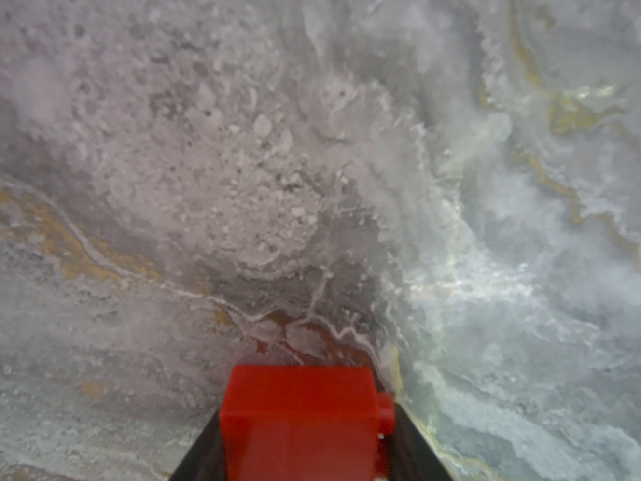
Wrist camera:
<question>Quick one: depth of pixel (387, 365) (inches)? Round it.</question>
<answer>4 inches</answer>
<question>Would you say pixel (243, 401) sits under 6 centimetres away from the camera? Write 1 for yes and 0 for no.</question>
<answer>0</answer>
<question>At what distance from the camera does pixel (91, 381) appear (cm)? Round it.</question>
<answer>9 centimetres</answer>
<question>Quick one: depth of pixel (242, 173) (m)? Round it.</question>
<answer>0.07 metres</answer>
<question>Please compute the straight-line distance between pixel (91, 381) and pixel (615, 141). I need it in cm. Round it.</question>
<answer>14 centimetres</answer>
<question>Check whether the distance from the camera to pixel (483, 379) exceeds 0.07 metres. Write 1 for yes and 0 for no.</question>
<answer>1</answer>
